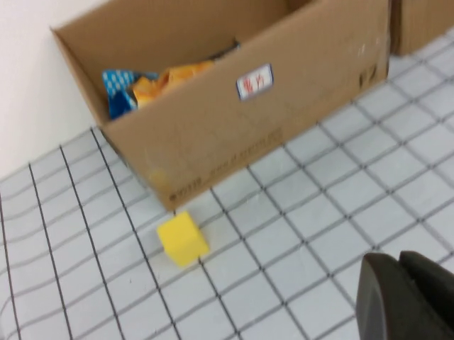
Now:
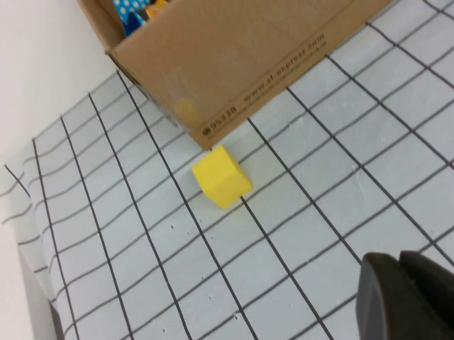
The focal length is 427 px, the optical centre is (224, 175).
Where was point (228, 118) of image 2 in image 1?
[193, 187]
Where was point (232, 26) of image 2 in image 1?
[210, 114]
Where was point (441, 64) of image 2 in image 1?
[374, 166]
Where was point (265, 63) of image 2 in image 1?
[232, 145]
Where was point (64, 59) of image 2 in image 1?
[44, 112]
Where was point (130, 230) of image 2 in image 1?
[89, 280]
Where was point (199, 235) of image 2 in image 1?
[156, 291]
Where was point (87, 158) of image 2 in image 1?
[52, 206]
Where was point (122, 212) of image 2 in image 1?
[82, 262]
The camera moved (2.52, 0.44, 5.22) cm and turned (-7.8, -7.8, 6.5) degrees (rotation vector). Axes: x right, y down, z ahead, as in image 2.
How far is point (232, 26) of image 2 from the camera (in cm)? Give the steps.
Same point in image 1: (210, 114)
Lens distortion: small
Corrected for the turn = (210, 114) rotated by (7.8, 7.8, -6.5) degrees = (258, 52)
Disparity in x = 258 − 232 = 26 px
Pixels from centre = 258 − 224 = 34 px
Depth = (focal length × move right − pixels from centre × move ahead) / disparity = (427 × 2.52 − 34 × 5.22) / 26 = (1076.04 − 177.48) / 26 = 898.56 / 26 = 34.6 cm
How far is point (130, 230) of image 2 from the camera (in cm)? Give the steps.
Same point in image 1: (89, 280)
Lens distortion: small
Corrected for the turn = (89, 280) rotated by (7.8, 7.8, -6.5) degrees = (162, 228)
Disparity in x = 162 − 130 = 32 px
Pixels from centre = 162 − 224 = -62 px
Depth = (focal length × move right − pixels from centre × move ahead) / disparity = (427 × 2.52 − (-62) × 5.22) / 32 = (1076.04 − (-323.64)) / 32 = 1399.68 / 32 = 43.7 cm
